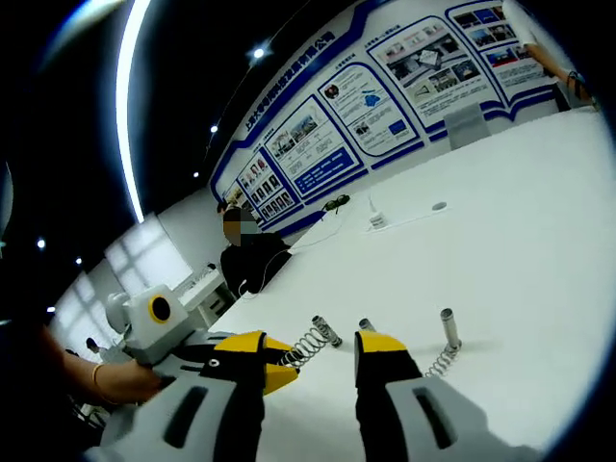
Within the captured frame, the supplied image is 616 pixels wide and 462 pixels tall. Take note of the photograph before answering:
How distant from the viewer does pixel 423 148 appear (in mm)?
1722

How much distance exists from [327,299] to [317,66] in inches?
97.41

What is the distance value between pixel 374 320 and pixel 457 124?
172.4 centimetres

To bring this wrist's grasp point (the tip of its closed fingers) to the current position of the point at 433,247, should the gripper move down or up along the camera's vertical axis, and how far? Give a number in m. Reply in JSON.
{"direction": "up", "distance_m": 0.045}

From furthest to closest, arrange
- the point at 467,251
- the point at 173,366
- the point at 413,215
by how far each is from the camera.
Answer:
the point at 413,215
the point at 467,251
the point at 173,366

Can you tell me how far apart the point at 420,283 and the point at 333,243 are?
40.5 centimetres

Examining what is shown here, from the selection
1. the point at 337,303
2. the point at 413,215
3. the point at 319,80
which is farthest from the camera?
the point at 319,80

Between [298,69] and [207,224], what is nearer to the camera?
[298,69]

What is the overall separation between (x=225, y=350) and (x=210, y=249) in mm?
4837

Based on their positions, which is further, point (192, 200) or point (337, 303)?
point (192, 200)

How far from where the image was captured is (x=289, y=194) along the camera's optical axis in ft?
10.497

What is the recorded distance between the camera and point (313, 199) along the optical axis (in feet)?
9.813

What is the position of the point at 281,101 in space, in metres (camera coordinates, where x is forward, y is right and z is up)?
(2.232, -0.400, 1.820)

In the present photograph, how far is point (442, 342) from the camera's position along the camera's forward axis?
0.521ft

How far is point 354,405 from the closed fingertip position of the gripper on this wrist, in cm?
12.3

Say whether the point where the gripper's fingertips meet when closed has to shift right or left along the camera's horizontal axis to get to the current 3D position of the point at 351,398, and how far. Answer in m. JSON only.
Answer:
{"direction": "right", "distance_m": 0.039}

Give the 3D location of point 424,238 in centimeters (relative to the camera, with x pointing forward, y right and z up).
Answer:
(34.8, 21.9, 0.0)

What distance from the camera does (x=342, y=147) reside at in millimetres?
2243

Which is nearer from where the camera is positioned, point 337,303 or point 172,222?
point 337,303

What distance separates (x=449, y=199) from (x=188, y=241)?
4.806 m

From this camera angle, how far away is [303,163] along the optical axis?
267.8cm

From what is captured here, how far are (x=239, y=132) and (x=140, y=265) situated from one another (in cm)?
346.0

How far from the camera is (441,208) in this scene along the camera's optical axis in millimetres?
395

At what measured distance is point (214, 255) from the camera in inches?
170.48

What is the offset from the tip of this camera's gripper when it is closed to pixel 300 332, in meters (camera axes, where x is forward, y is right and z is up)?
(0.210, -0.023, -0.108)

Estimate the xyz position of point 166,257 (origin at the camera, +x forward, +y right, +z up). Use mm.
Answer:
(3617, -3211, -428)

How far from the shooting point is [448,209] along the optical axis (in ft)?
1.221
